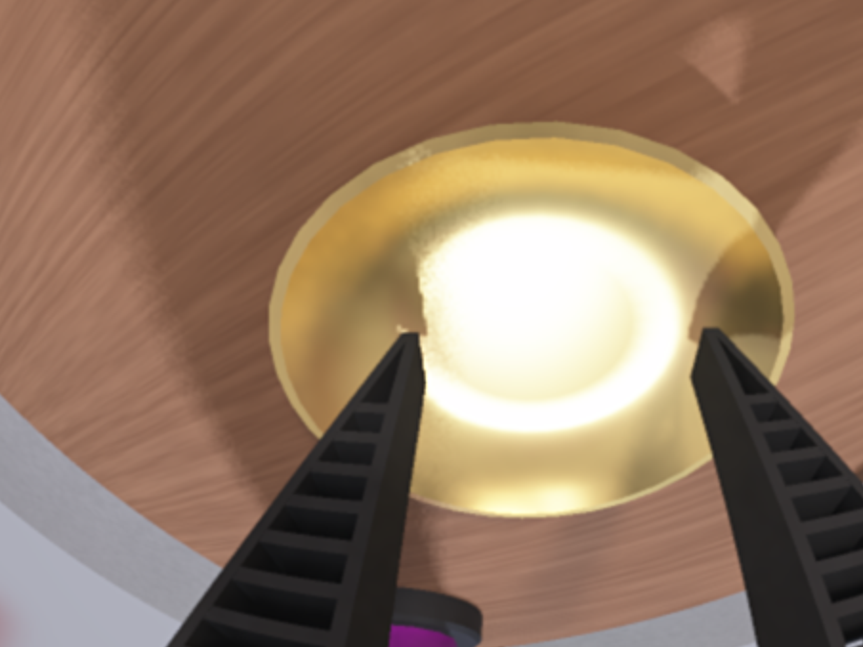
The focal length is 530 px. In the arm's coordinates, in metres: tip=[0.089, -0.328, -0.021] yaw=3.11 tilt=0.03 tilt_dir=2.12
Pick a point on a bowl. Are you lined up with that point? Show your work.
Bowl: pixel (533, 310)
Spot straight below the gripper: (558, 328)
Gap right in the picture ≈ -0.007 m
Gap up in the picture ≈ 0.007 m
Picture right, in the arm's axes = (cos(yaw), sin(yaw)) = (cos(3.11), sin(3.11)) = (-1.000, 0.032)
Picture up, in the arm's axes = (-sin(yaw), cos(yaw)) = (-0.032, -1.000)
Move = gap right * picture right + gap up * picture up = -0.007 * (-1.000, 0.032) + 0.007 * (-0.032, -1.000) = (0.007, -0.007) m
New position = tip + move = (0.089, -0.328) + (0.007, -0.007) = (0.096, -0.335) m
Distance to move = sqrt(0.007^2 + (-0.007)^2) = 0.010 m
Lined up (within 0.02 m)? 0.010 < 0.02, so yes
